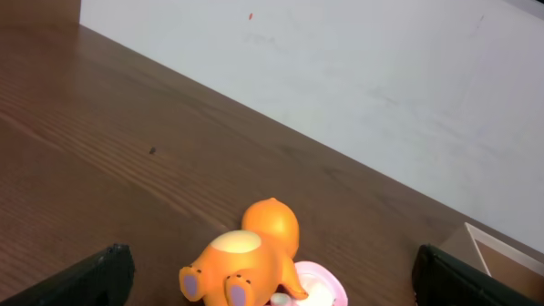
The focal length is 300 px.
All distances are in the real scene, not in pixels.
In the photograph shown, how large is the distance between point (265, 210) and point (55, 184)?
0.212 m

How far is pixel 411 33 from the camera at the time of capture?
0.506 meters

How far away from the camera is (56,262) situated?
23.0 centimetres

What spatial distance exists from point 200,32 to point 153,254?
0.464 meters

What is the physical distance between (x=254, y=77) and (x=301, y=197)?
0.931ft

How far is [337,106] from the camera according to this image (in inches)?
23.20

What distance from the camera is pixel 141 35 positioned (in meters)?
0.623

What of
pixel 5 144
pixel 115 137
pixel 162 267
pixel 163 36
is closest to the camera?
pixel 162 267

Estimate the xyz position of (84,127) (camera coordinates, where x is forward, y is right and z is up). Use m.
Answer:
(0.377, -0.243, 0.032)

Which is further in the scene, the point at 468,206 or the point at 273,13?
the point at 468,206

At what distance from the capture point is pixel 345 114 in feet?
1.945

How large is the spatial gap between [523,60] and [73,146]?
0.678 m

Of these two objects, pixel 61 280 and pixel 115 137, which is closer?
pixel 61 280

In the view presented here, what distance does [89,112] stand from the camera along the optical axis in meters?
0.408

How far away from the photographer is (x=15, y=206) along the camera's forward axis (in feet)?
0.836

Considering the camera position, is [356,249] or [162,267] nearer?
[162,267]

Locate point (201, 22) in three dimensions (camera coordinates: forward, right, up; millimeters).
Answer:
(581, -138, 257)

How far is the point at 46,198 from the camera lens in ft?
0.894

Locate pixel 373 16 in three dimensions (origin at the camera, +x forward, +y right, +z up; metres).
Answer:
(0.508, 0.173, 0.233)

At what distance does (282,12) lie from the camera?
1.765 feet

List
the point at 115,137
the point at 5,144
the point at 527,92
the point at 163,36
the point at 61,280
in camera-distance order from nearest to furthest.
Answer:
1. the point at 61,280
2. the point at 5,144
3. the point at 115,137
4. the point at 527,92
5. the point at 163,36

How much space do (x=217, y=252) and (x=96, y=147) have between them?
23.5 centimetres

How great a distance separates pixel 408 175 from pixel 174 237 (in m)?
0.502
